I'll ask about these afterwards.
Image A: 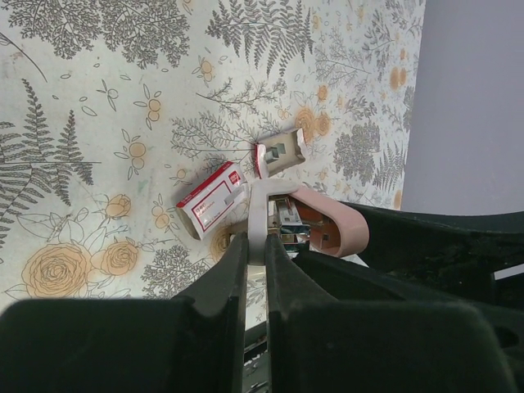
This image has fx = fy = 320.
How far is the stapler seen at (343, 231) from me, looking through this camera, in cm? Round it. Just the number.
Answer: 15
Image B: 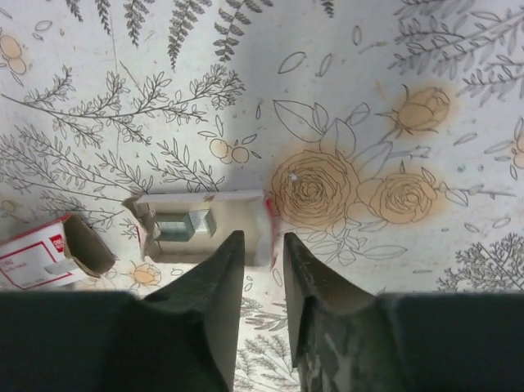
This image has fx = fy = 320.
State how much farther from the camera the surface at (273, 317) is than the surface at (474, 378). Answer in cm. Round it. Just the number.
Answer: 16
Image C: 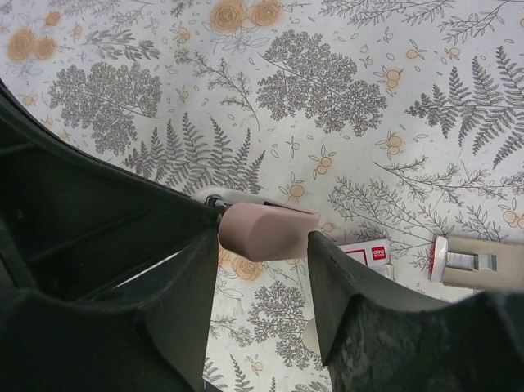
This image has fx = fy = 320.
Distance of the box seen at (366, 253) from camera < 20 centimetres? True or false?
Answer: false
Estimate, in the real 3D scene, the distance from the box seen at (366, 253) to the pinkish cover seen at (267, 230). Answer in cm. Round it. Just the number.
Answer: 14
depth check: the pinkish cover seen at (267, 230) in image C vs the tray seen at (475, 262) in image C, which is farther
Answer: tray
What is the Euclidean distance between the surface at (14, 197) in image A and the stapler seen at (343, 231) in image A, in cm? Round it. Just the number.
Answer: 19
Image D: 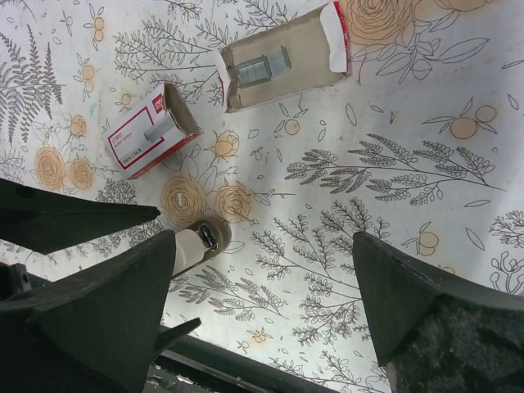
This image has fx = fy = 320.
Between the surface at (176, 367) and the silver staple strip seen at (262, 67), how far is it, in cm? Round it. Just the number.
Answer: 25
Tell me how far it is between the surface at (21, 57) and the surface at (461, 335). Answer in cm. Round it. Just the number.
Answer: 36
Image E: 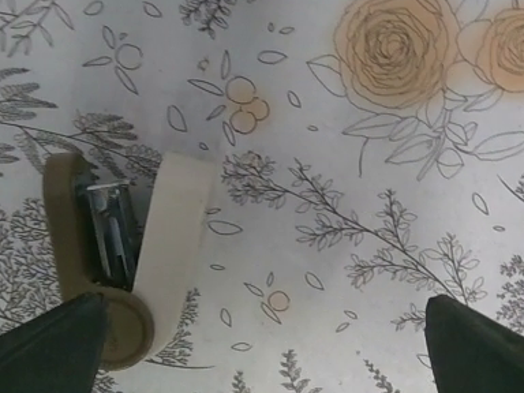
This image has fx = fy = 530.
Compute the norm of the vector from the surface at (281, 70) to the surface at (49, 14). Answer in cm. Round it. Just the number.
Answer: 7
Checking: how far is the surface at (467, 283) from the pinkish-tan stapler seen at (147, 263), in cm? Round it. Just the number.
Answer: 11
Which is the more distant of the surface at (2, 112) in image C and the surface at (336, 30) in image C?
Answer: surface at (336, 30) in image C
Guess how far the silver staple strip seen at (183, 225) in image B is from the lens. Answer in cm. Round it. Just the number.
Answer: 17
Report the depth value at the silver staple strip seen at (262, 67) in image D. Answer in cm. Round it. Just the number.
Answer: 19
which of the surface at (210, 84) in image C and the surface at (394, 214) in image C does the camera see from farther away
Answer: surface at (210, 84) in image C
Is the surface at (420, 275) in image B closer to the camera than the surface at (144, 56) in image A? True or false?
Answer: true
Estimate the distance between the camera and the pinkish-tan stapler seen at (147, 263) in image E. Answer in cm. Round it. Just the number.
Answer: 16
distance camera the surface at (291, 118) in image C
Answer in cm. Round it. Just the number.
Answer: 30
